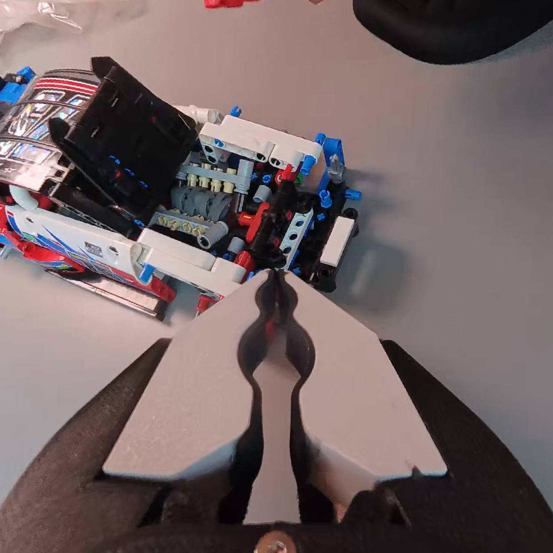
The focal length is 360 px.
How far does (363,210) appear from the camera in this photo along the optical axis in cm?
20.4

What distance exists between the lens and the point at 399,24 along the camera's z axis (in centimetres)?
23.8

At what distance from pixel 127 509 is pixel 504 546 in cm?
5.9

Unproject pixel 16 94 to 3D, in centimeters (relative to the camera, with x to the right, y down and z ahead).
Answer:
(-17.3, -11.9, 25.4)

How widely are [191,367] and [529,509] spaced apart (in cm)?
7.1

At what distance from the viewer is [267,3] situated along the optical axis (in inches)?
12.05

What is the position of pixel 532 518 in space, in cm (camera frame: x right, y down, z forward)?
(4.1, 3.9, 5.5)

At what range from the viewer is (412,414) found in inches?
2.88

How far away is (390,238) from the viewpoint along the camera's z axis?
0.19 meters

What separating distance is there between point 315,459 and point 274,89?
10.04 inches

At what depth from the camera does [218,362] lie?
87 mm

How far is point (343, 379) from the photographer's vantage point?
82 millimetres

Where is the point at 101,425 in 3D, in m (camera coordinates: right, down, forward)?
(-0.035, 0.030, 0.070)

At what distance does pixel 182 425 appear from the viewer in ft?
0.23

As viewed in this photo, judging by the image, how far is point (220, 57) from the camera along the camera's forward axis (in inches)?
11.56
